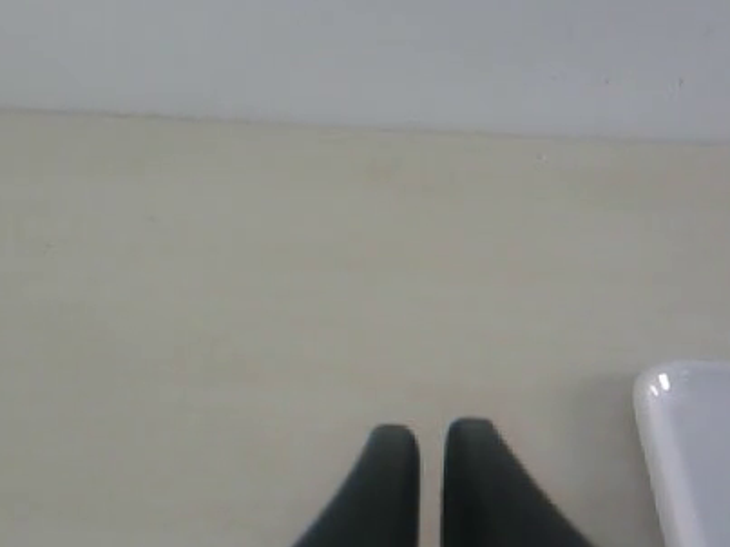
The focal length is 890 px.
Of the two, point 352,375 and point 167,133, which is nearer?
point 352,375

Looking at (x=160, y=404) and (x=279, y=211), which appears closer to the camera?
(x=160, y=404)

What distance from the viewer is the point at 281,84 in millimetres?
660

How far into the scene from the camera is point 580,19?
23.74 inches

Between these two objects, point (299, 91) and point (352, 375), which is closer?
point (352, 375)

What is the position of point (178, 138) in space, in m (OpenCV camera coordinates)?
(-0.135, -0.098, 0.666)

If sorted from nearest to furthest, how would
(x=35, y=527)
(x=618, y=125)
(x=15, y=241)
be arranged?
(x=35, y=527) < (x=15, y=241) < (x=618, y=125)

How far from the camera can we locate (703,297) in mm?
477

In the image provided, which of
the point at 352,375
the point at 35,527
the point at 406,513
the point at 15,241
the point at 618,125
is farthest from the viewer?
the point at 618,125

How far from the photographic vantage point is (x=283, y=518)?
0.351 metres

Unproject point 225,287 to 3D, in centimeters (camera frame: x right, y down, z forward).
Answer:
(-7.6, 0.8, 49.5)

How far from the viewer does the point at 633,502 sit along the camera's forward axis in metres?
0.354

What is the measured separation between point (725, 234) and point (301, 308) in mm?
265

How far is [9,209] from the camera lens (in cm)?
57.3

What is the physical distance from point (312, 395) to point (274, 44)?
1.044 feet

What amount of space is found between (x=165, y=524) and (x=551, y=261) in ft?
0.873

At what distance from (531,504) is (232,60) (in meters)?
0.601

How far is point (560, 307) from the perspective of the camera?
18.60 inches

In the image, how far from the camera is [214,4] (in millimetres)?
631

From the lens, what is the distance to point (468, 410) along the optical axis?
0.404 meters

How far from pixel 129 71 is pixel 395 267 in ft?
0.943

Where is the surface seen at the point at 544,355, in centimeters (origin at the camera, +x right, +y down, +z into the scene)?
(8.9, 4.1, 43.6)

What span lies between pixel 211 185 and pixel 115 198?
6.0cm
